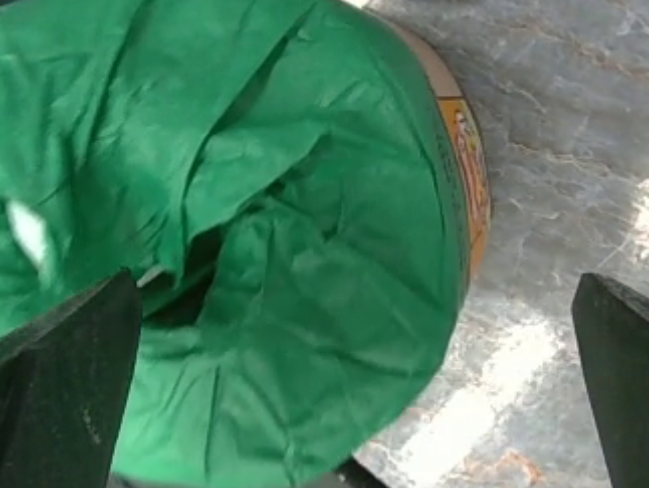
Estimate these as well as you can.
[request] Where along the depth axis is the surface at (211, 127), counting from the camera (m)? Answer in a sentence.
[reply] The distance from the camera to the surface at (211, 127) comes out to 0.132 m.
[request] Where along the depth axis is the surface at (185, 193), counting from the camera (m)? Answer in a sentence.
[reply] The distance from the camera to the surface at (185, 193) comes out to 0.136 m.
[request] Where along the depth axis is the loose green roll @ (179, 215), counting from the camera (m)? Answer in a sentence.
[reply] The distance from the camera to the loose green roll @ (179, 215) comes out to 0.138 m.
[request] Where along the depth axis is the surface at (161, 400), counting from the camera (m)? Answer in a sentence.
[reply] The distance from the camera to the surface at (161, 400) comes out to 0.160 m.
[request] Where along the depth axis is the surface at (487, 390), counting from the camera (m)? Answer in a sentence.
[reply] The distance from the camera to the surface at (487, 390) comes out to 0.262 m.
